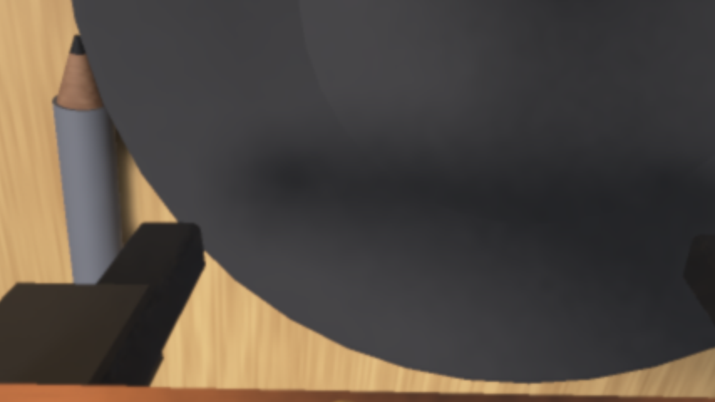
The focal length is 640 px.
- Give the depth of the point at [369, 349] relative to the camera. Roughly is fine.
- 22 cm
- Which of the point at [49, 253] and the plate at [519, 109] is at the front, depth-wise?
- the plate at [519, 109]
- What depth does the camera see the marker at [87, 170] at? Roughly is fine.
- 20 cm
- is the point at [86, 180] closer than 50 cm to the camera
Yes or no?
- yes
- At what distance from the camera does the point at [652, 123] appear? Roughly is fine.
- 20 cm
